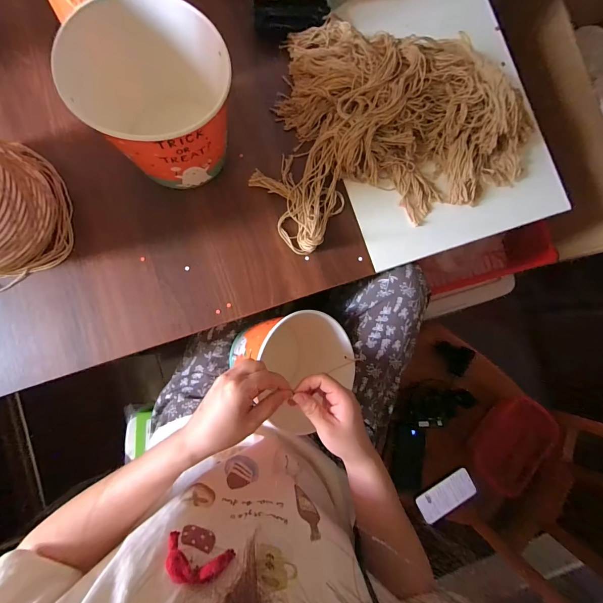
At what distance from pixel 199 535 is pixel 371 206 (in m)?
0.45

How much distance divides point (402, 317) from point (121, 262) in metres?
0.40

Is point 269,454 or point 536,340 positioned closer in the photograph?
point 269,454

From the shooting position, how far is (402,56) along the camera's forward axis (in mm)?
434

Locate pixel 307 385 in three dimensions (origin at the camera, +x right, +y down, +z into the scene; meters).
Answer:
(0.007, 0.095, 0.346)

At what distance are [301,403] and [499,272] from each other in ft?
2.63

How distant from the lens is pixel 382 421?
0.50 meters

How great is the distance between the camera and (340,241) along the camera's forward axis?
44.8 cm

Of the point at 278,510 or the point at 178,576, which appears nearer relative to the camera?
the point at 178,576

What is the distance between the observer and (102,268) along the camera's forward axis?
1.350 ft

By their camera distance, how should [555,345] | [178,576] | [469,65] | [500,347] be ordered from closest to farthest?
[178,576]
[469,65]
[555,345]
[500,347]

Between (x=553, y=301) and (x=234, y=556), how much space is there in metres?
1.46

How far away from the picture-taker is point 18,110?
0.42 metres

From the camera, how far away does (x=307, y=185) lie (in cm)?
43.7

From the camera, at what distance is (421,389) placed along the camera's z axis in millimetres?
762

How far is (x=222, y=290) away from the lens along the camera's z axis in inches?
16.74

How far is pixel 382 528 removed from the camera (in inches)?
14.17

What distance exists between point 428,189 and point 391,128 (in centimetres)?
10.2

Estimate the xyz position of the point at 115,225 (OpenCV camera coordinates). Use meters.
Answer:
(-0.255, -0.104, 0.421)

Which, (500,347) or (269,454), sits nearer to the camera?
(269,454)

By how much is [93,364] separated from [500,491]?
1.01 meters

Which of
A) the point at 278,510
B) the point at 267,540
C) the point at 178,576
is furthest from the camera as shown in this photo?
the point at 278,510

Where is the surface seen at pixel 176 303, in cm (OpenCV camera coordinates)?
(-16.9, 0.2, 41.7)
